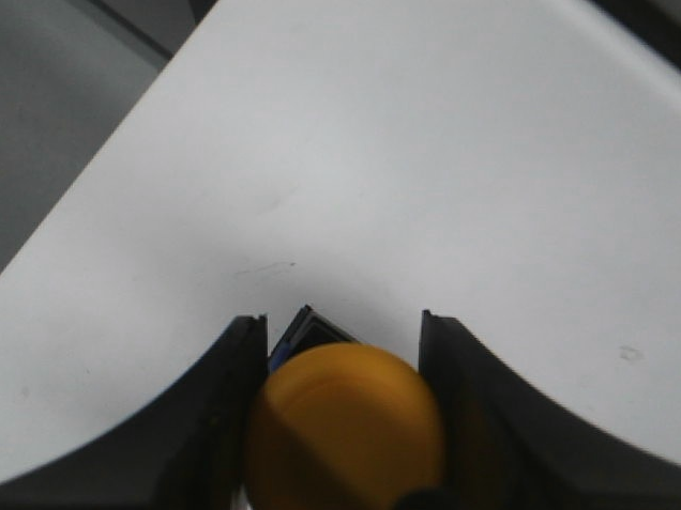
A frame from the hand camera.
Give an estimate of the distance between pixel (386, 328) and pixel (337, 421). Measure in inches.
About 4.5 inches
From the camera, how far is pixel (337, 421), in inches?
About 4.1 inches
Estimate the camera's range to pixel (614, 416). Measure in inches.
About 8.9 inches
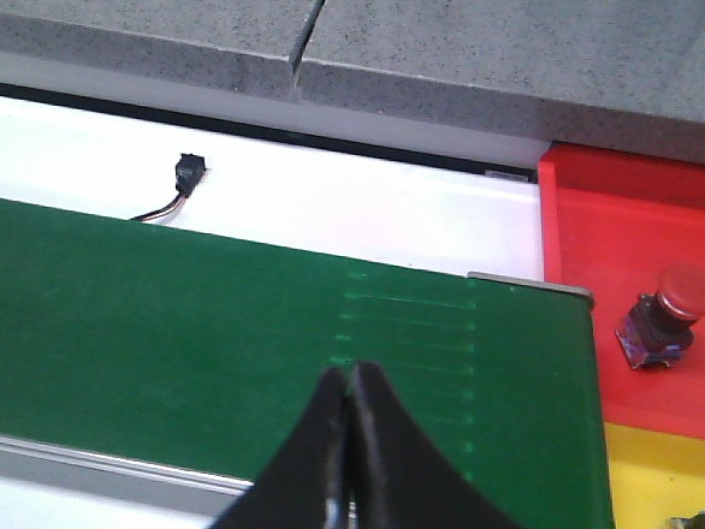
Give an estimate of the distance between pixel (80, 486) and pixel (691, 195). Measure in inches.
About 20.1 inches
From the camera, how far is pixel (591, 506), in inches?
About 11.6 inches
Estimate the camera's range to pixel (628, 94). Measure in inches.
About 18.2 inches
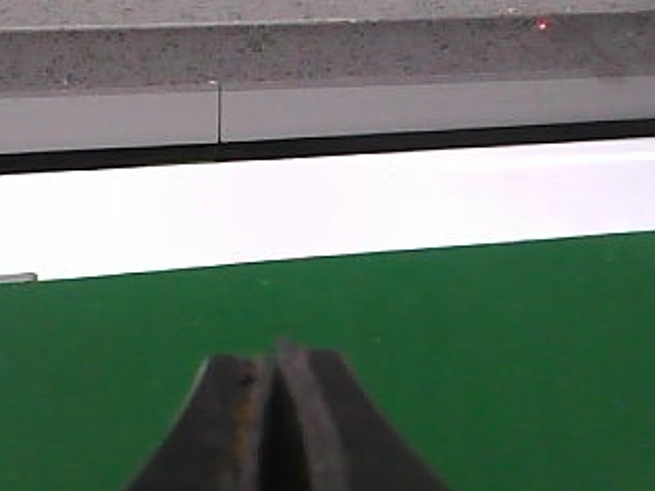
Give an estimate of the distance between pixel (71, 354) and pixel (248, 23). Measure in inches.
About 9.8 inches
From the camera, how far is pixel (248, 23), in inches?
About 22.4 inches
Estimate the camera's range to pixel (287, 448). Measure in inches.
About 4.3 inches
